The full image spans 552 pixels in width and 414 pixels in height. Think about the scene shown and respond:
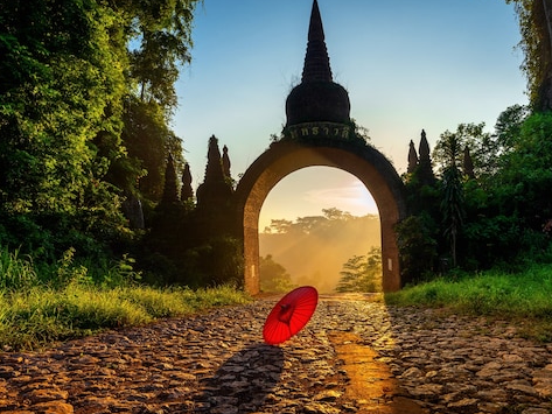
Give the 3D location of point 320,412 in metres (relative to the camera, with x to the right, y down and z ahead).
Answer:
(0.29, 1.31, 2.25)

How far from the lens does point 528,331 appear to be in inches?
167

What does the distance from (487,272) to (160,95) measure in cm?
1878

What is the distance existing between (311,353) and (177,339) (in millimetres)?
1812

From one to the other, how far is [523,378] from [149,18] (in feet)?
56.1

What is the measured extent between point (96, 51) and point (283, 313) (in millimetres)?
8323

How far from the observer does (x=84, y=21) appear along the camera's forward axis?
8.86 m

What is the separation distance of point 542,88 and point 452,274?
11.0 m

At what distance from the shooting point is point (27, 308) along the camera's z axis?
496 centimetres

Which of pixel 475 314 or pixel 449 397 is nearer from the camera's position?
pixel 449 397

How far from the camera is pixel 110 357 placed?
3694 millimetres

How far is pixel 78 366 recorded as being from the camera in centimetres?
335

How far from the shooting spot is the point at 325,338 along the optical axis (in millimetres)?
4817

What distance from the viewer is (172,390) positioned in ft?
8.90

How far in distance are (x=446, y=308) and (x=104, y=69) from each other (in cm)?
994

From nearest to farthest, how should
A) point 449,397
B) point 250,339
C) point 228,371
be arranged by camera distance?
point 449,397, point 228,371, point 250,339

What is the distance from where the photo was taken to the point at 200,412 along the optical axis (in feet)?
7.49

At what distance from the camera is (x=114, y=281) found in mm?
8996

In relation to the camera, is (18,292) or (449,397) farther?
(18,292)

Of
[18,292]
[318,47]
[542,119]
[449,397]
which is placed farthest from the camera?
[318,47]

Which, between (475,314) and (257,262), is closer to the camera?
(475,314)

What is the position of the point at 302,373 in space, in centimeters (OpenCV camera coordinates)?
(25, 148, 315)

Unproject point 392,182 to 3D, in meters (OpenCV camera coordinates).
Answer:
(4.91, -1.02, 14.61)
